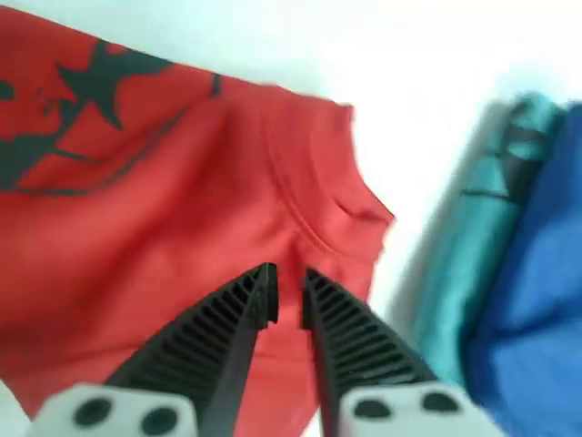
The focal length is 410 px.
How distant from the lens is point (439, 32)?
18.8 centimetres

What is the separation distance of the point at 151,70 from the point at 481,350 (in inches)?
7.07

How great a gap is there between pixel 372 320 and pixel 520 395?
0.099 m

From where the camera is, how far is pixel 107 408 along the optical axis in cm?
7.2

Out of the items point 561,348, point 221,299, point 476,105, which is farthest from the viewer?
point 476,105

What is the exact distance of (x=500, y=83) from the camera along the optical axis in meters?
0.193

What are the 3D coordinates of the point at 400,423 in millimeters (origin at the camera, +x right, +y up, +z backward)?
(17, -35, -70)

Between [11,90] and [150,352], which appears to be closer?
[150,352]

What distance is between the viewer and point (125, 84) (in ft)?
0.562

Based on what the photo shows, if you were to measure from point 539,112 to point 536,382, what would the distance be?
112 millimetres

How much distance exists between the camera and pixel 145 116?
0.172 m

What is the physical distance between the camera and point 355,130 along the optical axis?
189mm

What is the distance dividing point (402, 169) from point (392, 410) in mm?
137

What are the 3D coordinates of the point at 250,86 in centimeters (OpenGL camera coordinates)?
(-2.1, 5.5, -17.1)

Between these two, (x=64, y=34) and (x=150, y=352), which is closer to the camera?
(x=150, y=352)

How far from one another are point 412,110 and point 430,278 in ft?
0.256

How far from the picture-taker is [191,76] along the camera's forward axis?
0.571 ft

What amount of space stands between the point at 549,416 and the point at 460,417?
0.396 feet

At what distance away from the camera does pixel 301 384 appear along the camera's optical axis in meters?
0.200

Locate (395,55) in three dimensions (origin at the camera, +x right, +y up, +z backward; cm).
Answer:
(4.3, 7.4, -18.7)

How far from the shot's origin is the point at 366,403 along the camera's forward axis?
7.5 centimetres

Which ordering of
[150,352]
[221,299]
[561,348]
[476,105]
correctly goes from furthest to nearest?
1. [476,105]
2. [561,348]
3. [221,299]
4. [150,352]

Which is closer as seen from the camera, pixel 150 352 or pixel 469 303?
pixel 150 352
